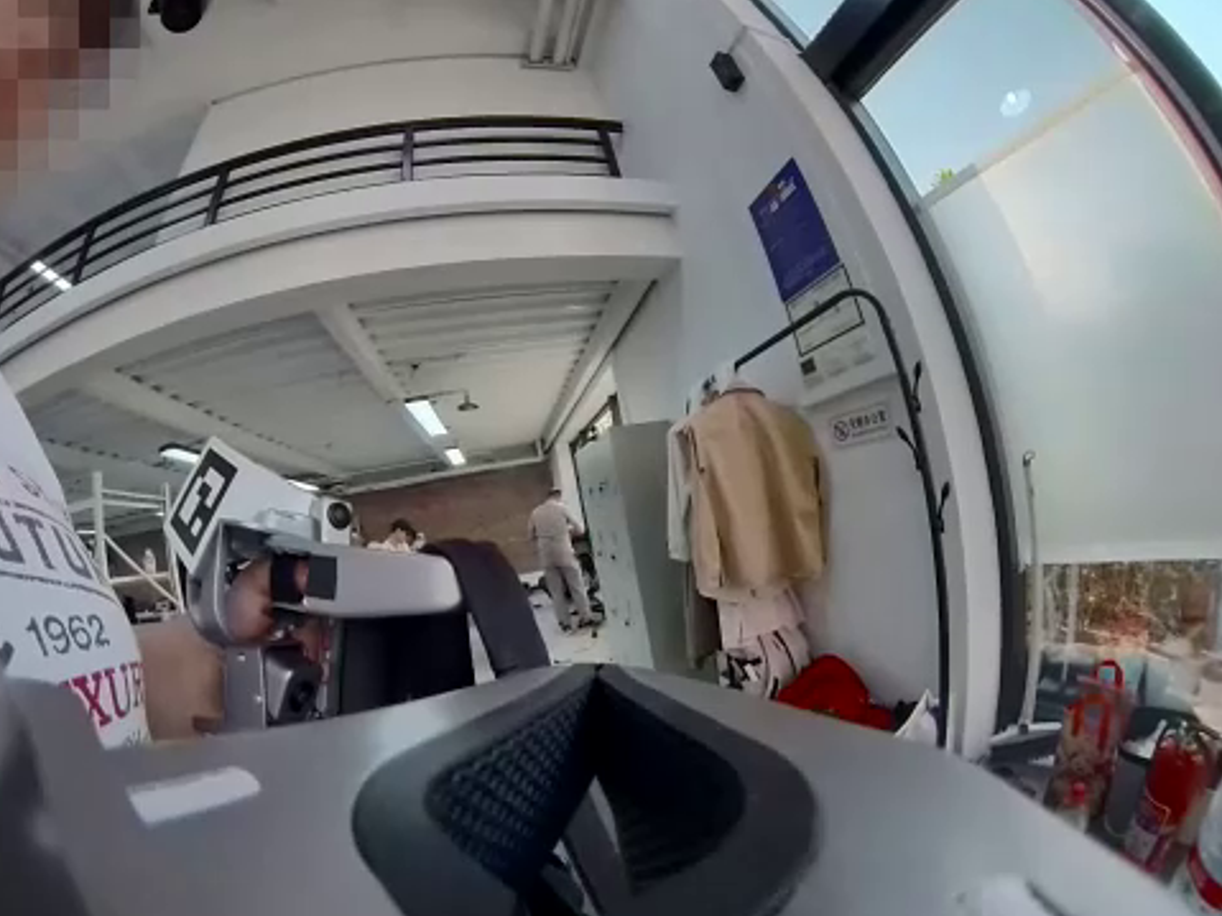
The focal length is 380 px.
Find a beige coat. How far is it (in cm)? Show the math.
Pixel: (753, 450)
Edges: (746, 392), (763, 588)
Apparent size = √((763 - 746)² + (588 - 392)²) = 197 px
Physical size ≈ 72.1 cm
Depth = focal length · physical size / apparent size = 380 · 72.1 / 197 = 139.1 cm
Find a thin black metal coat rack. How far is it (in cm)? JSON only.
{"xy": [934, 501], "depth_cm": 75.4}
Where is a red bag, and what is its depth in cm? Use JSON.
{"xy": [832, 690], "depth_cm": 112.9}
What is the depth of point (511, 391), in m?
4.430
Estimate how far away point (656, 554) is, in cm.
225.4
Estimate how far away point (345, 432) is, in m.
4.334
